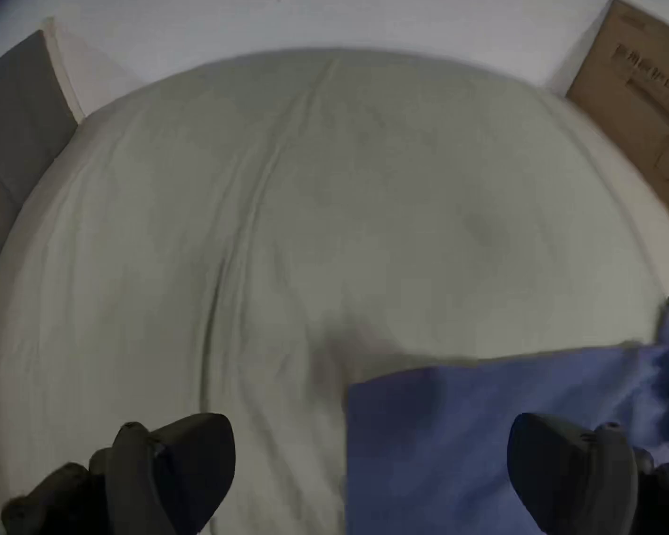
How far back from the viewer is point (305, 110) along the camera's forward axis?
0.852 feet

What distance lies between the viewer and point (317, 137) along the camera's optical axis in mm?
228

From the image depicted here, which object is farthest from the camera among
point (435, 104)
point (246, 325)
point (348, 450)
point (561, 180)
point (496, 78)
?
point (496, 78)

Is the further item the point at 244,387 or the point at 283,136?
the point at 283,136

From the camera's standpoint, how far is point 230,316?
138 millimetres

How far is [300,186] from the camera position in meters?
0.19

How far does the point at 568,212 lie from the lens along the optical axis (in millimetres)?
191

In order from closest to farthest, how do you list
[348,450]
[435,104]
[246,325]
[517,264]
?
[348,450] → [246,325] → [517,264] → [435,104]

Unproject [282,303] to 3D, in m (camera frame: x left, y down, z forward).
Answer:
(0.028, 0.019, 0.142)

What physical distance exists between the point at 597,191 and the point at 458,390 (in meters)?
0.33

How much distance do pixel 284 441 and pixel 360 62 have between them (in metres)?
0.50

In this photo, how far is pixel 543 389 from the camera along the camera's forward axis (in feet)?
0.36

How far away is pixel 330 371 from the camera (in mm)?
122

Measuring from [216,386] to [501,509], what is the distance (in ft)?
0.52

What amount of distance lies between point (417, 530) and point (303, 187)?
21.7 centimetres

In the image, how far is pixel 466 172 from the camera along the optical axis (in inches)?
8.16

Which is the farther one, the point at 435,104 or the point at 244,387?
the point at 435,104

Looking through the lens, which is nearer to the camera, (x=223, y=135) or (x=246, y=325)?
(x=246, y=325)

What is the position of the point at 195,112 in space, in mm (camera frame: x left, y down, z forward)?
(178, -195, 277)

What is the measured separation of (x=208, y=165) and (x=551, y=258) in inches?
11.50

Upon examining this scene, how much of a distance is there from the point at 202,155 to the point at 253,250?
0.442 feet

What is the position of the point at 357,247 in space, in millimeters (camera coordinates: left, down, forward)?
(-14, -12, 161)

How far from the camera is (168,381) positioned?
0.12m
